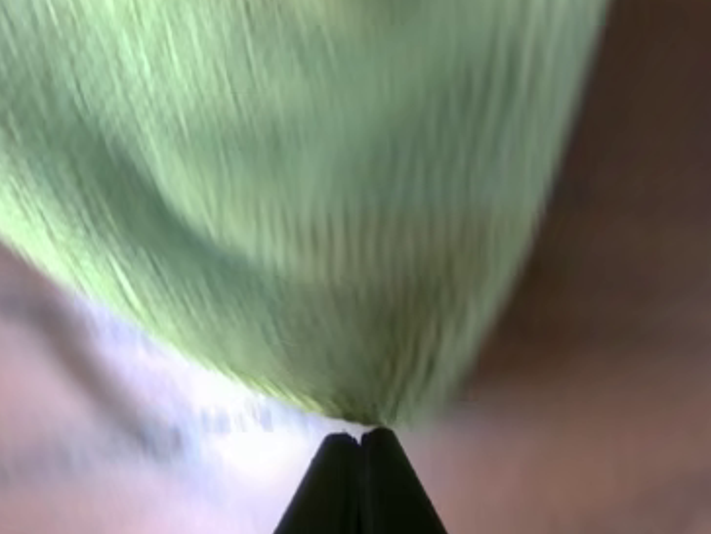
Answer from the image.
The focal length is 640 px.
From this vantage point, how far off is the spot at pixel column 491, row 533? 11.6 cm or so.
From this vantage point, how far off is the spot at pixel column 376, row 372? 10.0 cm or so.
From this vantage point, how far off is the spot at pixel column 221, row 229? 9.3 cm or so.
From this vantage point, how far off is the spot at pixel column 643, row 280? 9.6 cm or so.
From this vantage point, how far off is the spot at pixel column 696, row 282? 9.5 cm or so.
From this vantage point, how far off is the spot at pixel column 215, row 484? 11.6 cm or so.
